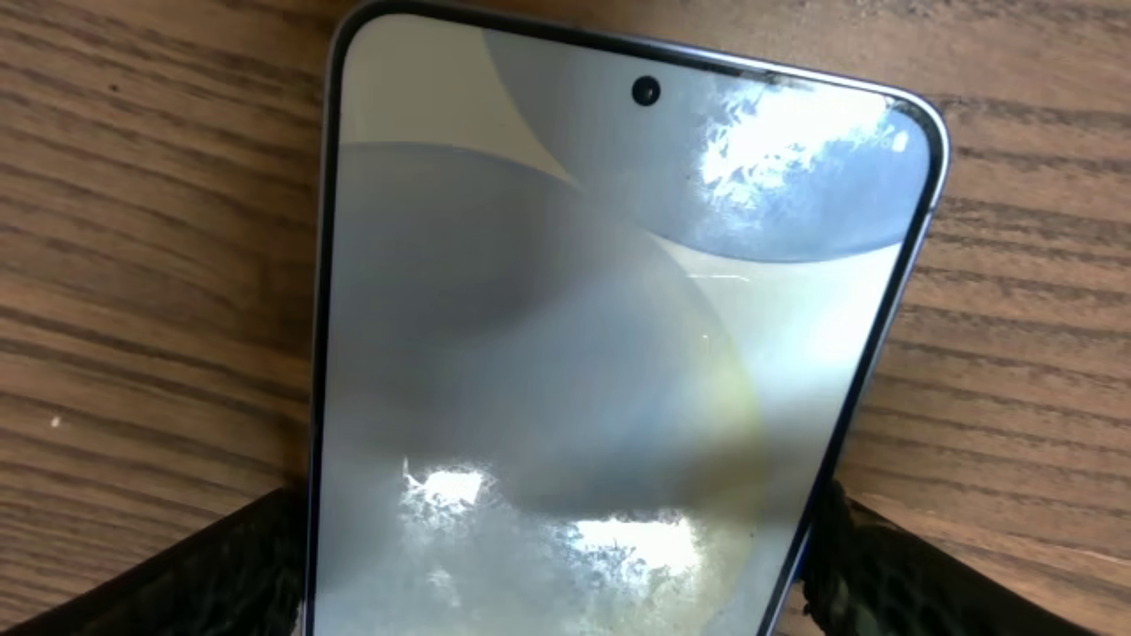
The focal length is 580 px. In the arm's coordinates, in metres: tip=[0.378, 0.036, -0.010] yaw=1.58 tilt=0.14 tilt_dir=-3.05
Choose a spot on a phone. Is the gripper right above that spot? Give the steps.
Phone: at (626, 209)
Where the gripper would land: (561, 522)
Error right in the picture ~ 0.008 m
Error up in the picture ~ 0.052 m
Picture right, in the arm's axes = (cos(yaw), sin(yaw)) = (cos(1.58), sin(1.58)) = (-0.009, 1.000)
Picture up, in the arm's axes = (-sin(yaw), cos(yaw)) = (-1.000, -0.009)
Move = error right * picture right + error up * picture up = 0.008 * (-0.009, 1.000) + 0.052 * (-1.000, -0.009) = (-0.052, 0.008) m
Goal = tip + move = (0.378, 0.036) + (-0.052, 0.008) = (0.326, 0.044) m
Length of the move = sqrt((-0.052)**2 + 0.008**2) = 0.053 m
Lined up (within 0.02 m)? 0.053 >= 0.02, so no
